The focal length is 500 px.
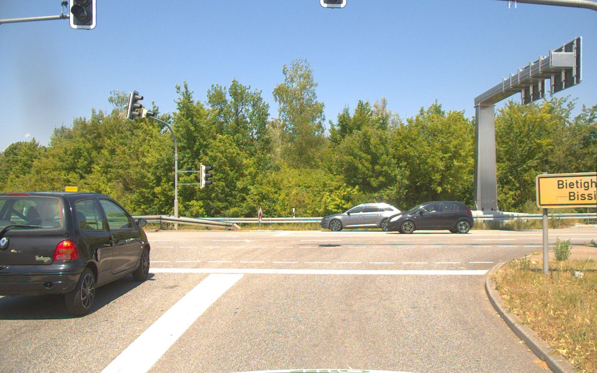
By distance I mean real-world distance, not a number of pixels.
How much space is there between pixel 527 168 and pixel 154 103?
106ft

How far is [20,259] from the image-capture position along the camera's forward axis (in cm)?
570

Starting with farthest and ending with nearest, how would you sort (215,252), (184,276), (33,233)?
(215,252)
(184,276)
(33,233)

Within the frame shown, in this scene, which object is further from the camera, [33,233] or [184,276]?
[184,276]

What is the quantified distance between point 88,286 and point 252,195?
2934 centimetres

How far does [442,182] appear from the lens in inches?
1328

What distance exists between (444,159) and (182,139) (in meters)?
19.0

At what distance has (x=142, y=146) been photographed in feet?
133

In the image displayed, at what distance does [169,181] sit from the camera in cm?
3676

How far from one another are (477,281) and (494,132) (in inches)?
1363

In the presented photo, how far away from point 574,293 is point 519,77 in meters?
22.9

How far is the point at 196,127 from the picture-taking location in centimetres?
3822

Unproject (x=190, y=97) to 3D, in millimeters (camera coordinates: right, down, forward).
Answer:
(-8517, -6181, 37748)

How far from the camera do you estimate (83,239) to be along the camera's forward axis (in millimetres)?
5955

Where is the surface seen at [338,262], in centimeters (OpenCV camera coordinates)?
(72, 157, 1052)

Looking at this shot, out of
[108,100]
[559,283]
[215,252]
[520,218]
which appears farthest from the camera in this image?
[108,100]

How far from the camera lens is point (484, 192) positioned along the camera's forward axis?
3201 centimetres

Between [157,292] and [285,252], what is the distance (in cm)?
564

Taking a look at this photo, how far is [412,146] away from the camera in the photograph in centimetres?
3326

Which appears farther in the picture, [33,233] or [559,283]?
[559,283]

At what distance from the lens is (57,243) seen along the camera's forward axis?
5.73 m

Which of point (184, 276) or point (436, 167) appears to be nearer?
point (184, 276)

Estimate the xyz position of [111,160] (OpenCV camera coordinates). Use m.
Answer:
(-17.56, -2.03, 45.96)
